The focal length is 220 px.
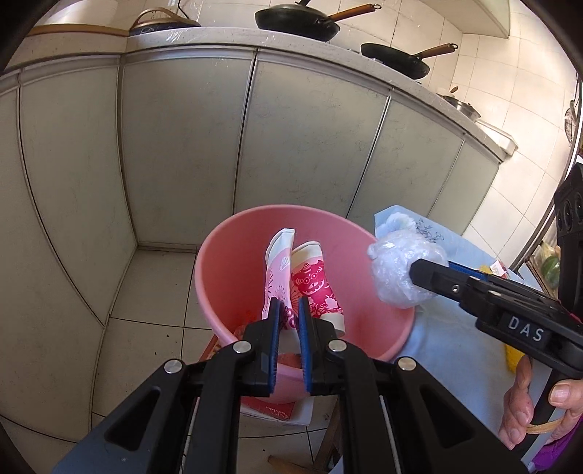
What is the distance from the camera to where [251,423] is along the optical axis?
1.422 feet

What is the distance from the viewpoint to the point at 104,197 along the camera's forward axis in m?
0.45

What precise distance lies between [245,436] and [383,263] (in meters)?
0.55

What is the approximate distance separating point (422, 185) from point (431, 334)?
731 mm

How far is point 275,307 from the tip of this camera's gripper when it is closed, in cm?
2.1

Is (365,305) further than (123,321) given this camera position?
No

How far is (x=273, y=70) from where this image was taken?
0.44 m

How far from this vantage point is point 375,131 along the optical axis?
0.58 metres

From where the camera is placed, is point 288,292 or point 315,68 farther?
point 315,68

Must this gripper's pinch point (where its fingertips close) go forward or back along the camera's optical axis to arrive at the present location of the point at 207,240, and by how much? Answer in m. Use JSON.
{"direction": "forward", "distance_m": 0.078}

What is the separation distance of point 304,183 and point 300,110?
0.752 feet

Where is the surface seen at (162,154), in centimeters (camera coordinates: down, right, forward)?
(-26.6, -36.5, 53.2)

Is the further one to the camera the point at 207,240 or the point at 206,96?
the point at 206,96

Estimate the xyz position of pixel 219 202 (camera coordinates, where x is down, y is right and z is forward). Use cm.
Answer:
(-14.2, -22.1, 67.4)

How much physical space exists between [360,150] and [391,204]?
26.6 centimetres

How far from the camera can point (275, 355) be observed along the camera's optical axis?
79 millimetres

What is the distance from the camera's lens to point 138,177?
21.88 inches

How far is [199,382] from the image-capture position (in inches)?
2.57

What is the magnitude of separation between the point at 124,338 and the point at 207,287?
58.1cm

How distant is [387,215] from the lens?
376 mm

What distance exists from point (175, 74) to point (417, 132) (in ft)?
2.44

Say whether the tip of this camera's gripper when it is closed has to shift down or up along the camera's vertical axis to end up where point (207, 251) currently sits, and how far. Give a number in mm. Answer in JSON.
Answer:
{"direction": "up", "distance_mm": 32}

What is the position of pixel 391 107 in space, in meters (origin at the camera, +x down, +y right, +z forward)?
(-0.420, 0.304, 0.528)

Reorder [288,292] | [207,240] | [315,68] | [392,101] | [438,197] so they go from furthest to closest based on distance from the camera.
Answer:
1. [438,197]
2. [392,101]
3. [315,68]
4. [207,240]
5. [288,292]

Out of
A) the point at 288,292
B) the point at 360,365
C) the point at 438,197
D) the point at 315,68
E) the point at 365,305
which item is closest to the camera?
the point at 360,365

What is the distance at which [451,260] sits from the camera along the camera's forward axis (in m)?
0.30

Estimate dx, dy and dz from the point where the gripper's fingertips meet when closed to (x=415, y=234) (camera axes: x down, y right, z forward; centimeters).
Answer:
(-4.5, 9.8, 2.5)
